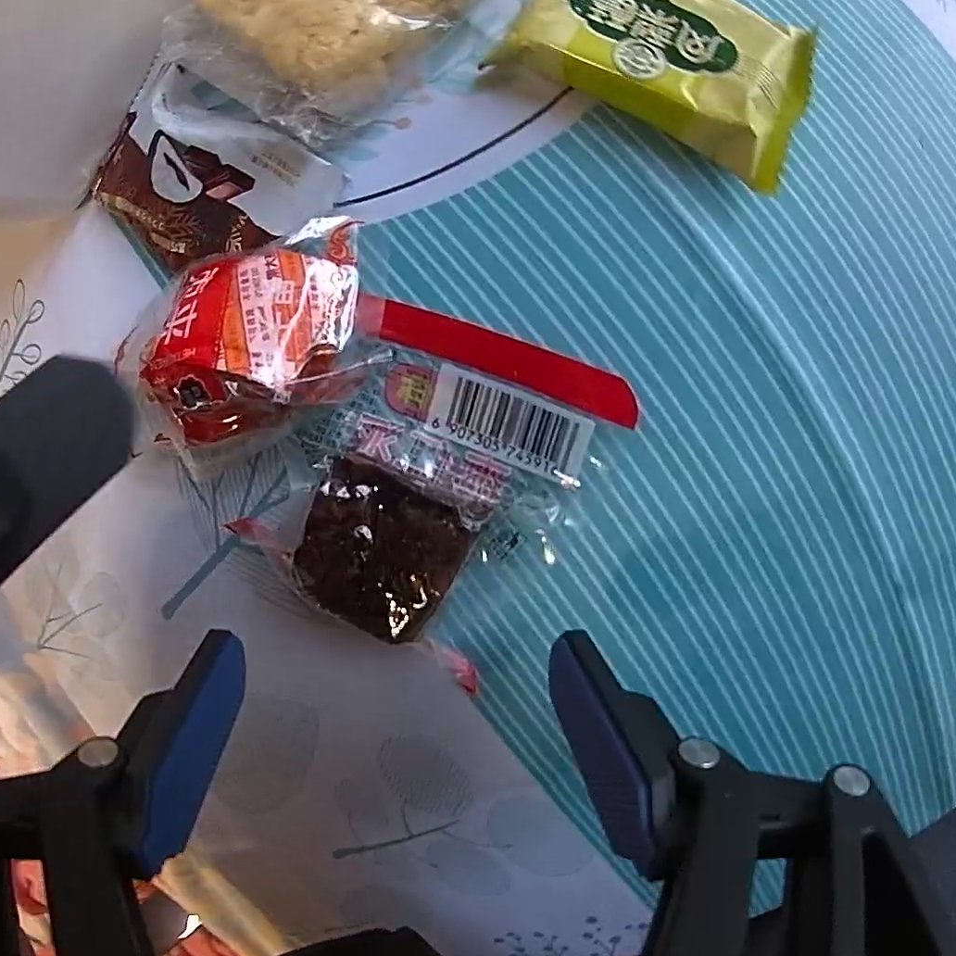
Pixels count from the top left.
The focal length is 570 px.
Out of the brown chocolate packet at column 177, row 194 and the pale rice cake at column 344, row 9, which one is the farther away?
brown chocolate packet

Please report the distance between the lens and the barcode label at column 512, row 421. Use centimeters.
12.4

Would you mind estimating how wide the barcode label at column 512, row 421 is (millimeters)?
16

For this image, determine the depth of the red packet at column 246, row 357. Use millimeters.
111

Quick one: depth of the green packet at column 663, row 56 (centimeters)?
8.0

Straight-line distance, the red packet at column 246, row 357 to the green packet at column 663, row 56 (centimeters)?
10.9

